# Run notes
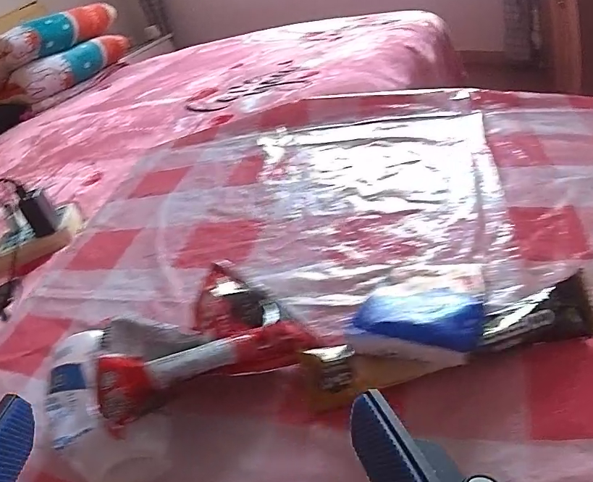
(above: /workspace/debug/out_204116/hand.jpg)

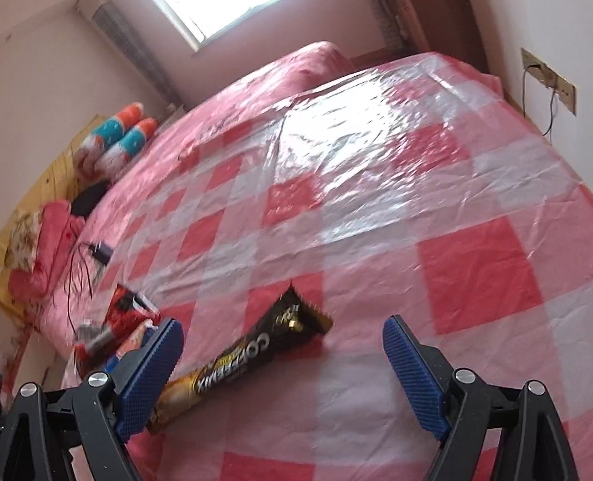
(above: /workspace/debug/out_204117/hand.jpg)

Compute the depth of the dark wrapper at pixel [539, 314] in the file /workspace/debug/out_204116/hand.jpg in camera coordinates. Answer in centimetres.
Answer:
18.5 centimeters
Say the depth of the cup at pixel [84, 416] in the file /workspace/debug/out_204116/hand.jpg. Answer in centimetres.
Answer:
18.5 centimeters
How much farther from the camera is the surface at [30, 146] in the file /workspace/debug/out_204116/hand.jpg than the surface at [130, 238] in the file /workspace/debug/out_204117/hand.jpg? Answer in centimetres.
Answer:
79.4 centimeters
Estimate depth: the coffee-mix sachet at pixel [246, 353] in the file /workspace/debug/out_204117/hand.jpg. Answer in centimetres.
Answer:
13.9 centimeters
